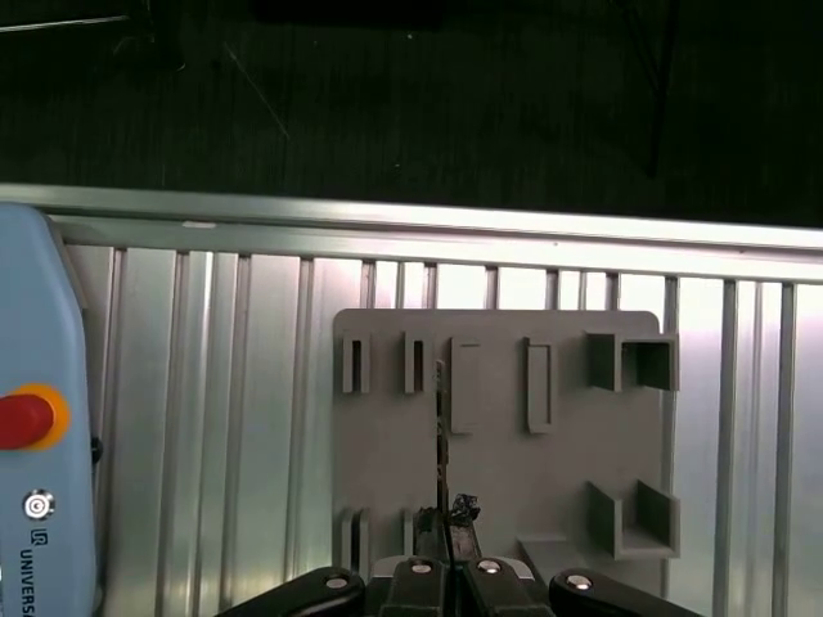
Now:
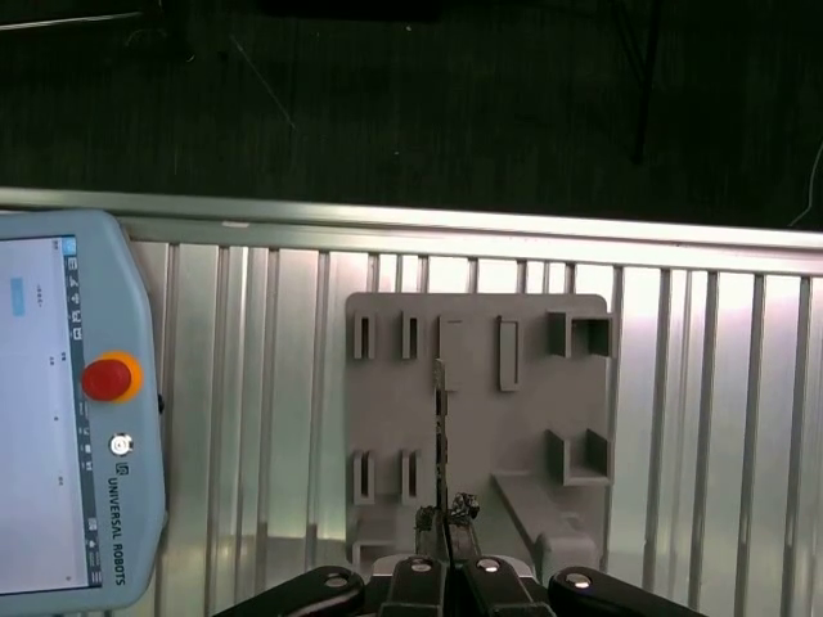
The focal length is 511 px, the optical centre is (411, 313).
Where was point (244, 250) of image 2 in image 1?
[208, 255]
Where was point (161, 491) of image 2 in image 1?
[91, 565]
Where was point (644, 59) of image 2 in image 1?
[659, 66]
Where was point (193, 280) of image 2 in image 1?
[143, 293]
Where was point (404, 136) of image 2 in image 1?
[405, 148]
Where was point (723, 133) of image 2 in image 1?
[741, 144]
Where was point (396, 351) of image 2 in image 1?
[397, 382]
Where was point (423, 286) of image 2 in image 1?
[430, 300]
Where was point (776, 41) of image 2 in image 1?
[794, 50]
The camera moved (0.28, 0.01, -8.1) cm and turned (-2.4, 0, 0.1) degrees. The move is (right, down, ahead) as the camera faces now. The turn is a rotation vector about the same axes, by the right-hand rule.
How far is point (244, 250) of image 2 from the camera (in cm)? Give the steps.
In image 1: (208, 255)
Lens distortion: small
Corrected for the turn = (208, 255) rotated by (2.4, 0, -0.1) degrees = (207, 234)
Shift in x = 207 - 244 = -37 px
Pixels from centre = 207 - 411 = -204 px
Depth = (focal length * move right - pixels from centre * move ahead) / shift = (511 * 0.28 - (-204) * (-8.1)) / (-37) = (143.08 - 1652.4) / (-37) = -1509.32 / (-37) = 40.8 cm
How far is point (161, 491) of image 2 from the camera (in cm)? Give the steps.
In image 1: (91, 565)
Lens distortion: small
Corrected for the turn = (91, 565) rotated by (2.4, 0, -0.1) degrees = (98, 539)
Shift in x = 98 - 161 = -63 px
Pixels from centre = 98 - 411 = -313 px
Depth = (focal length * move right - pixels from centre * move ahead) / shift = (511 * 0.28 - (-313) * (-8.1)) / (-63) = (143.08 - 2535.3) / (-63) = -2392.22 / (-63) = 38.0 cm
